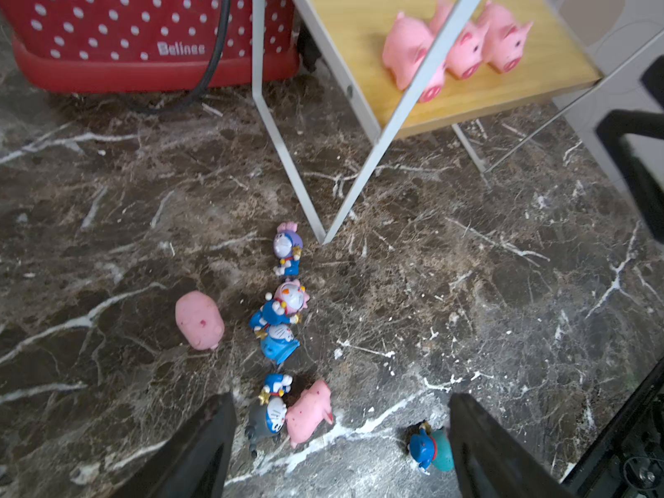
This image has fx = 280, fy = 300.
Looking at this image, is the gripper to the left of the blue figurine at (429, 446)? Format: JSON
Answer:
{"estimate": true}
In this wrist-camera shot, is the grey figurine at (268, 421) to the right or the left of the blue figurine at (429, 446)? Format: JSON
Answer:
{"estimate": "left"}
Would a 30 millimetres advance along the gripper axis move the fingertips beyond the level of the grey figurine at (268, 421)? Format: JSON
Answer:
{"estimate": false}
The pink pig at (309, 413): which way does the blue figurine at (429, 446) have to move to get there, right or left? Format: JSON
Answer:
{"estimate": "left"}
Would the fingertips move past the pink pig at (309, 413) with the gripper advancing 50 millimetres? Format: JSON
Answer:
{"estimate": false}
